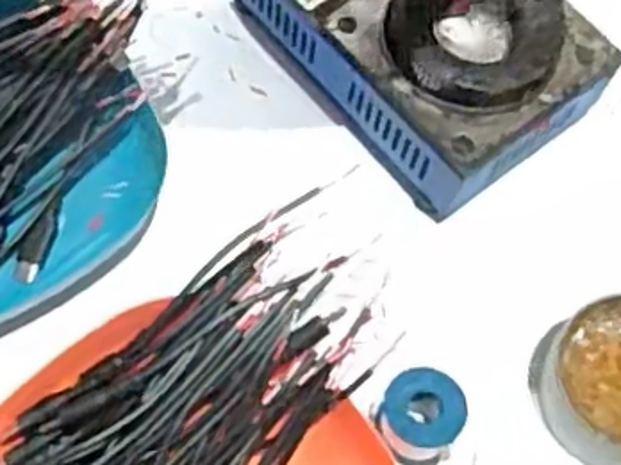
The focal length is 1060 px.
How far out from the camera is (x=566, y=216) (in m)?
0.455

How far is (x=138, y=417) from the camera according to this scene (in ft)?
1.179

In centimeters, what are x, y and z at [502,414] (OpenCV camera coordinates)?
(7.4, 7.0, 41.0)

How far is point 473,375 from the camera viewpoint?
41.5cm

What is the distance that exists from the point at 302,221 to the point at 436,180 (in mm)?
70

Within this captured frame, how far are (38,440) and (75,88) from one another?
141 mm

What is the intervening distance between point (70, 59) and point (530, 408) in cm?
22.7

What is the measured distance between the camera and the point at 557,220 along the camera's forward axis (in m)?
0.454

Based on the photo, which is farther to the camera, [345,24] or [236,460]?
[345,24]

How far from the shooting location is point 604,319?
0.408m

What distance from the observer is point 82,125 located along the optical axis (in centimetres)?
41.8

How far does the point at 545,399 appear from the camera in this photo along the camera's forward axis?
16.23 inches

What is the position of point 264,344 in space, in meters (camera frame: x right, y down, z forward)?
(-0.016, 0.040, 0.373)

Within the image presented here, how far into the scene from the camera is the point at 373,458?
372 mm

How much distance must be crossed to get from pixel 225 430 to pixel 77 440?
0.167ft

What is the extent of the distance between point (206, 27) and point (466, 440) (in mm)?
213

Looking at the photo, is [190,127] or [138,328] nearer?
[138,328]

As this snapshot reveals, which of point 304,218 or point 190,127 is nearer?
point 304,218

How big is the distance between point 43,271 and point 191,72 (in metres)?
0.113

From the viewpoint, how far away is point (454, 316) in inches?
16.77

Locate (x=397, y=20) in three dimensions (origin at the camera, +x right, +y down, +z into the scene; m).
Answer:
(0.034, -0.084, 0.421)
